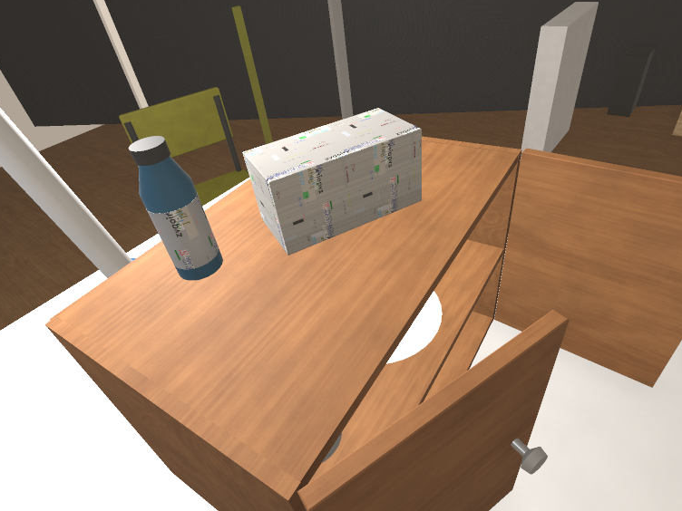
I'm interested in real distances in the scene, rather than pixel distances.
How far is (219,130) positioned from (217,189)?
265 mm

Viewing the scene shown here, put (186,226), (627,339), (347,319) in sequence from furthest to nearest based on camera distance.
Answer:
(627,339), (186,226), (347,319)

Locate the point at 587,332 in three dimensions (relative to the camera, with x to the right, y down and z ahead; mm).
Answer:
(365, 114, 623)

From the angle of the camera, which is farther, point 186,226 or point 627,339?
point 627,339

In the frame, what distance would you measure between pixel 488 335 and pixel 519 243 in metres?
0.184

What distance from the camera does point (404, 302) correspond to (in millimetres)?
358

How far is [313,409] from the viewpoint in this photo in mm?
290

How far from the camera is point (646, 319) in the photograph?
1.812 feet

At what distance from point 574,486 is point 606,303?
0.241 m

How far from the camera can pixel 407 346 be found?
49.6cm

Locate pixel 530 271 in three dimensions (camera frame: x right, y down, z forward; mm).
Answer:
(283, 24, 629)

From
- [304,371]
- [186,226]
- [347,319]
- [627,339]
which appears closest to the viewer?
[304,371]

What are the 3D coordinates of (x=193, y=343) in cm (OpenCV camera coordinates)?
(-12.5, 7.5, 35.0)

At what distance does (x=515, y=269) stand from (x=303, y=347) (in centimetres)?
43.4

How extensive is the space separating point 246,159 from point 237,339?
7.47 inches

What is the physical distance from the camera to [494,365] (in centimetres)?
29.9

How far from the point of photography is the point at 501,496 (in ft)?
1.668

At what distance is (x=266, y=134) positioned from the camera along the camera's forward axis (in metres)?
2.603

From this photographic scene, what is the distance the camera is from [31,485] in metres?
0.602

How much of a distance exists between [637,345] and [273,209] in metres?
0.535

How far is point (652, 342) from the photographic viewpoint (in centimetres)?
56.4
